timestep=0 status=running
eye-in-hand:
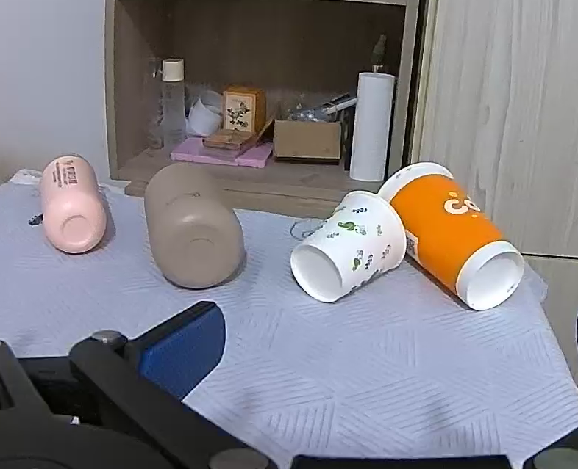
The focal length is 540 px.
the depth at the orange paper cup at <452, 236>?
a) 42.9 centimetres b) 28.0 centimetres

a) 42.9 centimetres

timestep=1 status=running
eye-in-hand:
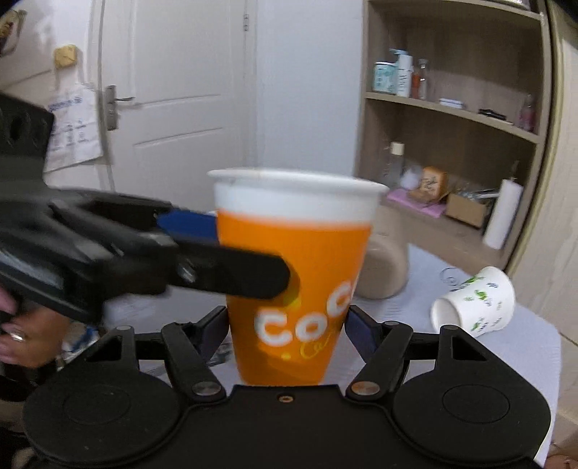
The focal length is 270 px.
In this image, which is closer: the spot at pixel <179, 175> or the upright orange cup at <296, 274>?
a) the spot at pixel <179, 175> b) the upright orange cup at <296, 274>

b) the upright orange cup at <296, 274>

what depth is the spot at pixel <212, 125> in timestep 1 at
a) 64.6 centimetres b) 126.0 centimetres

b) 126.0 centimetres

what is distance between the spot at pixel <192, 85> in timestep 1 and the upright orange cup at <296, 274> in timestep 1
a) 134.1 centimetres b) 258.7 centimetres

a) 134.1 centimetres

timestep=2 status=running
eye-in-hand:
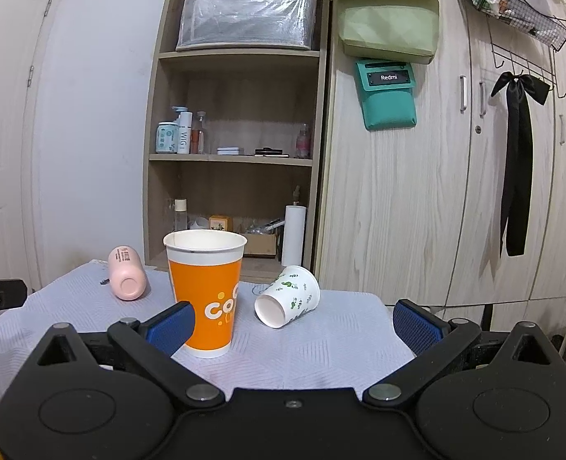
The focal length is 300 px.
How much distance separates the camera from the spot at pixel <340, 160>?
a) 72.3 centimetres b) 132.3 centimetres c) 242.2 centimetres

a) 72.3 centimetres

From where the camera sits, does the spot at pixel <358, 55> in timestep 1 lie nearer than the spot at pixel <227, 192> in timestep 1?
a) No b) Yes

a) No

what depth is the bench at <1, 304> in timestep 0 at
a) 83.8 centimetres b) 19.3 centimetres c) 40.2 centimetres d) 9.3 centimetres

c) 40.2 centimetres

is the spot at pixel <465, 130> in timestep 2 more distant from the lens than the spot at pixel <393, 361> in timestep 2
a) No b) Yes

b) Yes

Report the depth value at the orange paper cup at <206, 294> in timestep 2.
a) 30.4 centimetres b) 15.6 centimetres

a) 30.4 centimetres

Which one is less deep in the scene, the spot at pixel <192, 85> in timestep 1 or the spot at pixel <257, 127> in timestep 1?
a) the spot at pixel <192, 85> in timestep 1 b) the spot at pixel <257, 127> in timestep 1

a) the spot at pixel <192, 85> in timestep 1

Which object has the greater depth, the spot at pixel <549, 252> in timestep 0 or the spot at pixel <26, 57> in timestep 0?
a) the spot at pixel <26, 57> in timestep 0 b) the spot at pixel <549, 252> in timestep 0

a) the spot at pixel <26, 57> in timestep 0

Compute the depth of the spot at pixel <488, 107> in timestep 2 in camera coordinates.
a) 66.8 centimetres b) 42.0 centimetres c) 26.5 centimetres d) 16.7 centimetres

a) 66.8 centimetres

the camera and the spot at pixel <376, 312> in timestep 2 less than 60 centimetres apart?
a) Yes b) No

a) Yes

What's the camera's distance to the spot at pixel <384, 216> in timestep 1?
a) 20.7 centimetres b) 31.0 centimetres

b) 31.0 centimetres

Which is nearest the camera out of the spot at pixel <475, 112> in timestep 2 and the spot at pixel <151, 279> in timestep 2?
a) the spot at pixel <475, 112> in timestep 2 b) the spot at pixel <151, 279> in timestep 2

b) the spot at pixel <151, 279> in timestep 2

